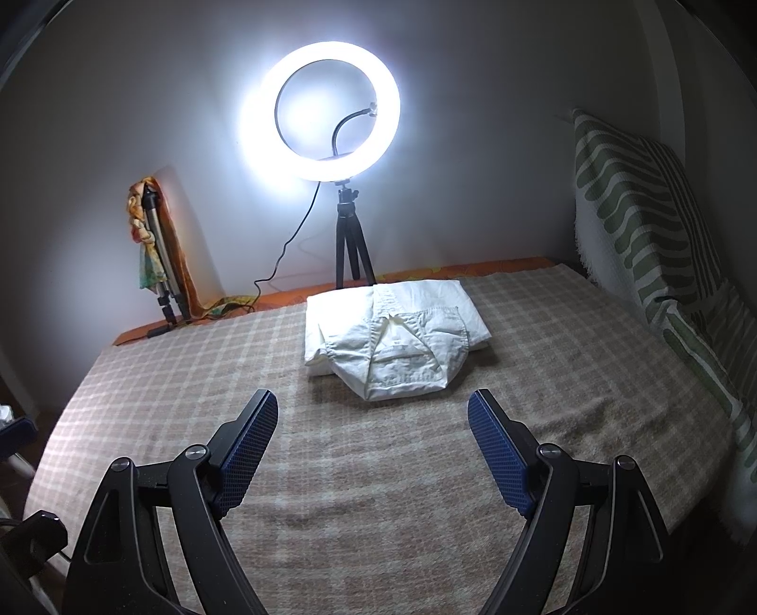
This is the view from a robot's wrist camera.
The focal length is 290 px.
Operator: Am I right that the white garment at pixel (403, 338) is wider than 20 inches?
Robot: No
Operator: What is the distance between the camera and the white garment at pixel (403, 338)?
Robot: Somewhere near 14.6 inches.
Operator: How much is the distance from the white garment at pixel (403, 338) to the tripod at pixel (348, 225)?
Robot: approx 9.4 inches
